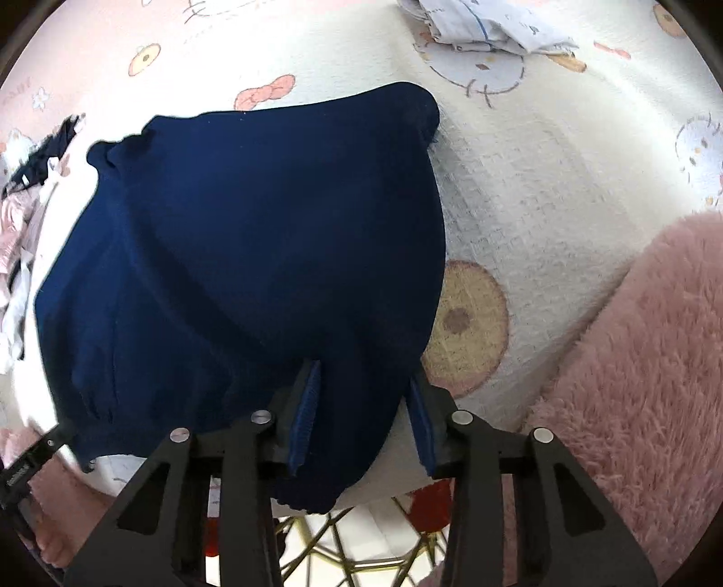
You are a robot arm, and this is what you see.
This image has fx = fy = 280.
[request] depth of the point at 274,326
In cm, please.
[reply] 11.2
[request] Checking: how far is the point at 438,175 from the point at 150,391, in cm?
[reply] 18.8
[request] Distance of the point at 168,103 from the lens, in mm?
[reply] 166
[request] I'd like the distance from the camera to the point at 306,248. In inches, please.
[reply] 4.5
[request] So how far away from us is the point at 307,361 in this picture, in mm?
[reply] 107
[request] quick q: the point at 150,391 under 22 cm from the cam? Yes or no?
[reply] yes
